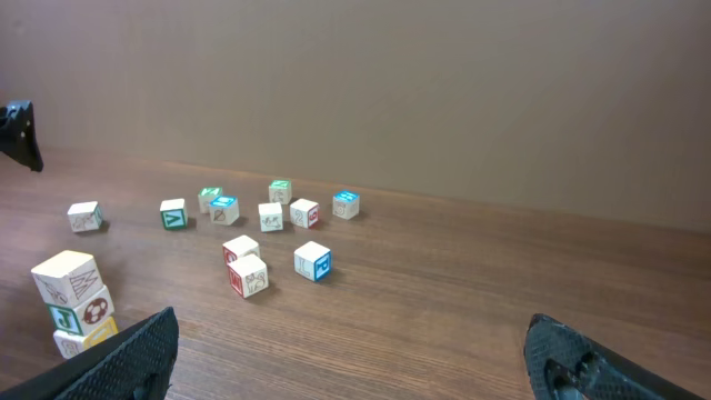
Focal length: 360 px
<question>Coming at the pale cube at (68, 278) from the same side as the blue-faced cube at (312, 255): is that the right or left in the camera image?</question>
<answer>right</answer>
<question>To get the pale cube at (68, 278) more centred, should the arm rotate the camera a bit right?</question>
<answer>no</answer>
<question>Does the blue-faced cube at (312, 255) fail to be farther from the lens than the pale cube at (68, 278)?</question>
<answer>no</answer>
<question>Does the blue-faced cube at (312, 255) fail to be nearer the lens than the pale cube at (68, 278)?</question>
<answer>yes</answer>
